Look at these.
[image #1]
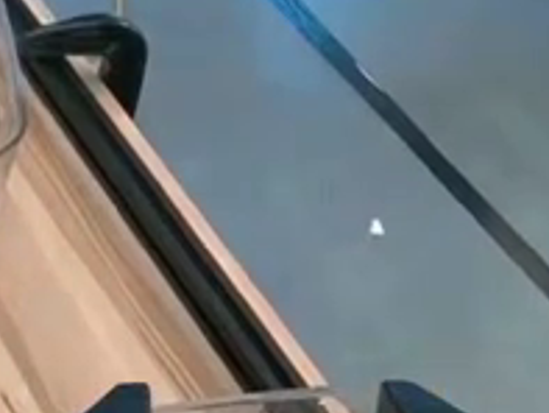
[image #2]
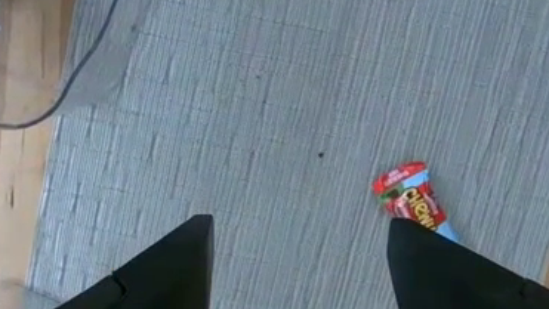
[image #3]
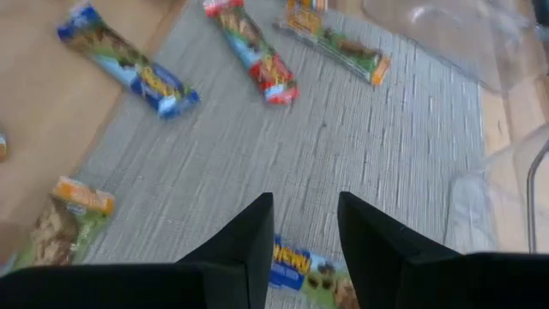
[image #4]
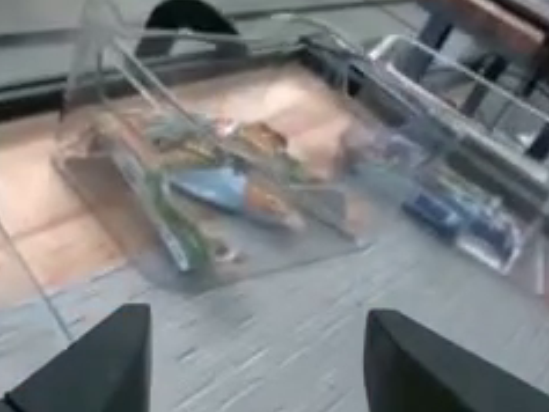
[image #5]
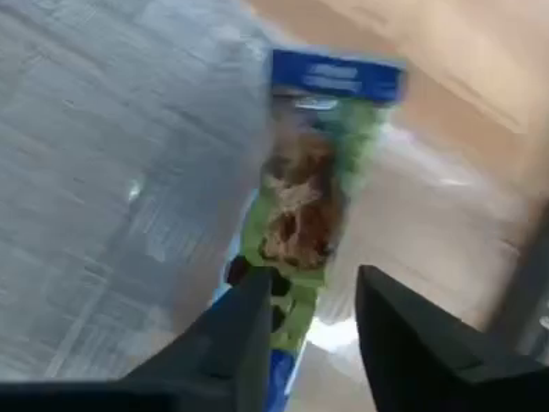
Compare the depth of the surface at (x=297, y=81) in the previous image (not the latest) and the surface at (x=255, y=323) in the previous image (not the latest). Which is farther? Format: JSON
{"answer": "surface at (x=297, y=81) in the previous image (not the latest)"}

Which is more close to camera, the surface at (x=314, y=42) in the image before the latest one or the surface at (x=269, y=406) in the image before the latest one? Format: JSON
{"answer": "surface at (x=269, y=406) in the image before the latest one"}

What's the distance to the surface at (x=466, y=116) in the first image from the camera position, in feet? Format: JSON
{"answer_ft": 7.5}

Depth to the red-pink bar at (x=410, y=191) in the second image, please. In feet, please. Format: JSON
{"answer_ft": 1.1}

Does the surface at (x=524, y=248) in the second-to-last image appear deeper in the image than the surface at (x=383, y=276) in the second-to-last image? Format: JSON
{"answer": true}

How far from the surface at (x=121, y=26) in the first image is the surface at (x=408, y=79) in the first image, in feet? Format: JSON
{"answer_ft": 5.9}

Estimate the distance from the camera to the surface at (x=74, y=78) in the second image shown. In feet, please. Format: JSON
{"answer_ft": 1.1}

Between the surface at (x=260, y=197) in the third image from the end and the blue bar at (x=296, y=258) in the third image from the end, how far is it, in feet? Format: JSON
{"answer_ft": 0.4}

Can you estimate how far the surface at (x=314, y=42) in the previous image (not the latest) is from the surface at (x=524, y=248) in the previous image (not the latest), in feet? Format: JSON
{"answer_ft": 1.1}

